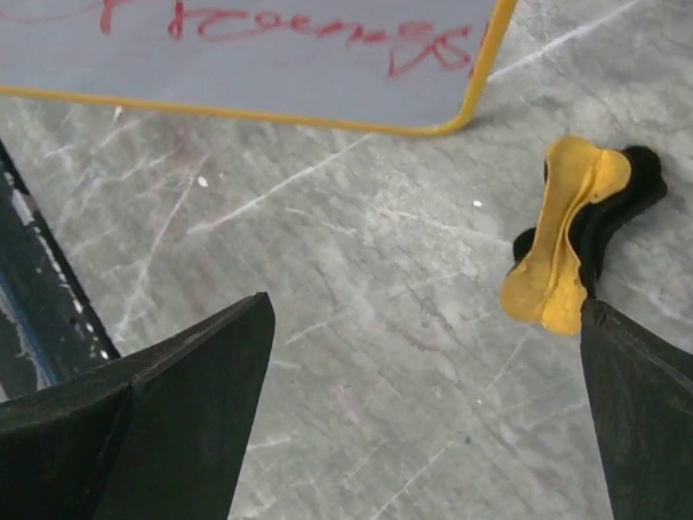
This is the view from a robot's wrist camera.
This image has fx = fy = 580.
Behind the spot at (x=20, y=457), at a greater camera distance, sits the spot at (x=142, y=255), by 0.317 m.
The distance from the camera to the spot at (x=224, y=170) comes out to 0.338 m.
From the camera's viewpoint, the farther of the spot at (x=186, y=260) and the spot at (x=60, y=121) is the spot at (x=60, y=121).
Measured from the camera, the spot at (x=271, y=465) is 0.333 m away.
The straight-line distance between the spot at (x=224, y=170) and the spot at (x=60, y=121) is 0.161 m.
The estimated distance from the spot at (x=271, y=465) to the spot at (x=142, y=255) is 0.153 m.
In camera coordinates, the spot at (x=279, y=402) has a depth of 0.326 m.
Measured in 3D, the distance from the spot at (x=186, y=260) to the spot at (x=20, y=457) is 0.299 m.
